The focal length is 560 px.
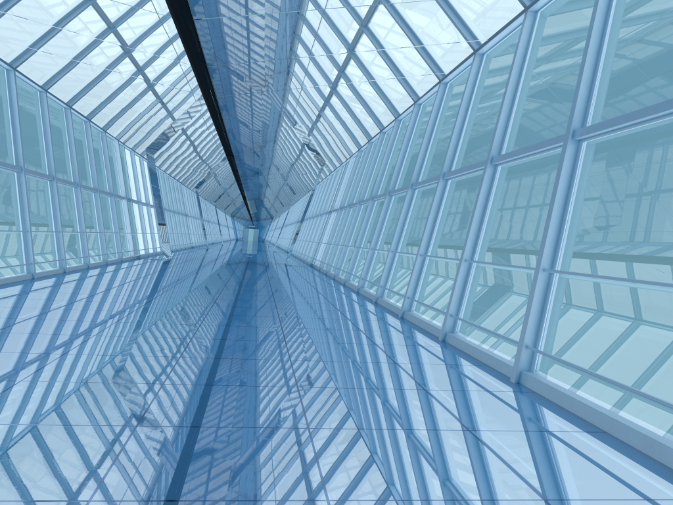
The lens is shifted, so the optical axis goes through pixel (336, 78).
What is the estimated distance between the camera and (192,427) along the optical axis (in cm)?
328

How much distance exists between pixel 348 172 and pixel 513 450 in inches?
790

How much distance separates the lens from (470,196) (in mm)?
28241

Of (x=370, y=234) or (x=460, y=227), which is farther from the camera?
(x=460, y=227)

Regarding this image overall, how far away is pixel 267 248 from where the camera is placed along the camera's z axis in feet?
169

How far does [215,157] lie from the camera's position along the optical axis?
1957 centimetres

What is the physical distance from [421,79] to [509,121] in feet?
13.1

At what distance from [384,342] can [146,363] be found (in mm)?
2755

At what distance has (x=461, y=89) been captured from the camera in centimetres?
3363

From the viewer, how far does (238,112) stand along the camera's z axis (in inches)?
473

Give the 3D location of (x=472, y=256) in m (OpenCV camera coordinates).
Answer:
(1.72, 2.24, 7.02)

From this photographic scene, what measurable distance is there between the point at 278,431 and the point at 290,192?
37844 mm

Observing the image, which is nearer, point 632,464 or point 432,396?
point 632,464

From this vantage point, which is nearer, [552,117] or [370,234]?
[370,234]

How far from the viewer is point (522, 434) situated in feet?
11.4

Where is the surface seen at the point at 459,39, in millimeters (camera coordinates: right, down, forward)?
(2022, -644, 9132)

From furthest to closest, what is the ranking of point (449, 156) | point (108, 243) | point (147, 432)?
point (108, 243) → point (449, 156) → point (147, 432)

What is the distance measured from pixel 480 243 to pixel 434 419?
54.1 metres

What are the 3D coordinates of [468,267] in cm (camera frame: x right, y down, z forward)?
(166, 236, 699)

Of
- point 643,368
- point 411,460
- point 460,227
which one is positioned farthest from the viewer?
point 643,368

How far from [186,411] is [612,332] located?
3847cm

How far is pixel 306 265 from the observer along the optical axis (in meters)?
22.4

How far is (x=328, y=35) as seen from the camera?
7.96 m
